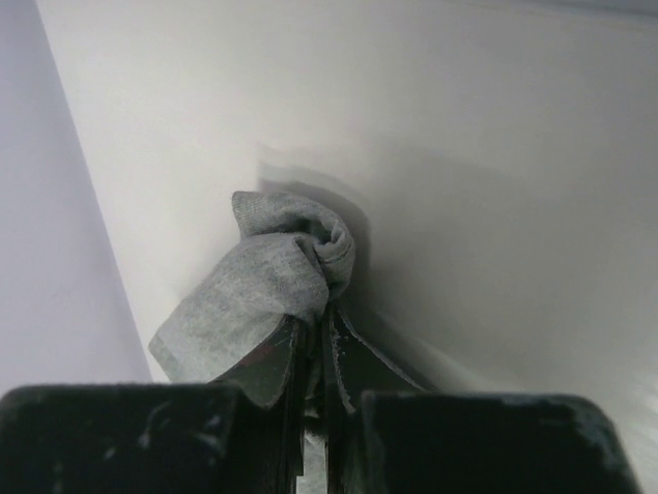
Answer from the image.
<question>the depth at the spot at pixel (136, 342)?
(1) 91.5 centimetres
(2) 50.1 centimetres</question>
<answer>(2)</answer>
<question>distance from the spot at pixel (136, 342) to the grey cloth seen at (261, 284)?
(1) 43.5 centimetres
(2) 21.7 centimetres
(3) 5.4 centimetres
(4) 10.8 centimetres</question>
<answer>(1)</answer>
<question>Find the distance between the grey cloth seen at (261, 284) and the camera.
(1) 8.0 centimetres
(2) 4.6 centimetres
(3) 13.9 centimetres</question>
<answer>(3)</answer>
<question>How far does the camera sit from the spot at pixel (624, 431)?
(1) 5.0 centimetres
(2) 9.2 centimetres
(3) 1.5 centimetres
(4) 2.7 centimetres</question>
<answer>(2)</answer>
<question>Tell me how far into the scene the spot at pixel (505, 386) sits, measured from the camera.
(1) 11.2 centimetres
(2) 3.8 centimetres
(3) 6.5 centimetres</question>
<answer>(1)</answer>
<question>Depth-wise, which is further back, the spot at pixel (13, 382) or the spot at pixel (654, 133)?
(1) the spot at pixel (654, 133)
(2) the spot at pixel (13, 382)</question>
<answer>(2)</answer>
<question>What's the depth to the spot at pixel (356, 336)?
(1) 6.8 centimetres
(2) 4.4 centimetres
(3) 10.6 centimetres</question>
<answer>(3)</answer>
